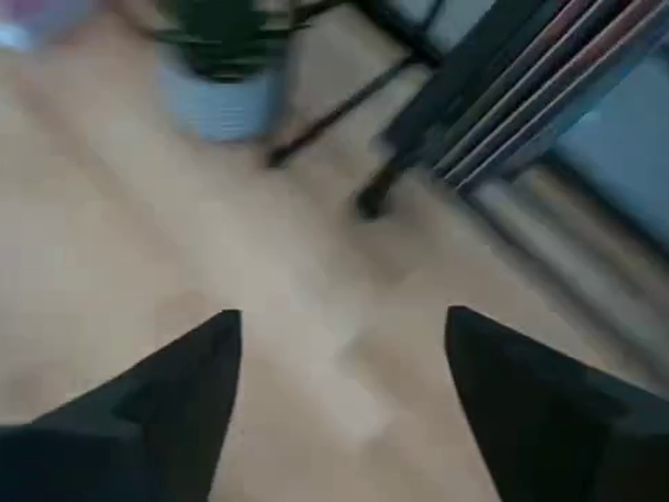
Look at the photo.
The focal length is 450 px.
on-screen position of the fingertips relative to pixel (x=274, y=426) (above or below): Above.
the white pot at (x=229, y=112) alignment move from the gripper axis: Left 68 mm, then up 36 mm.
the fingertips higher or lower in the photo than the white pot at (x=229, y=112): Lower.
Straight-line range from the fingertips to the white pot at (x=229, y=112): 252 mm.
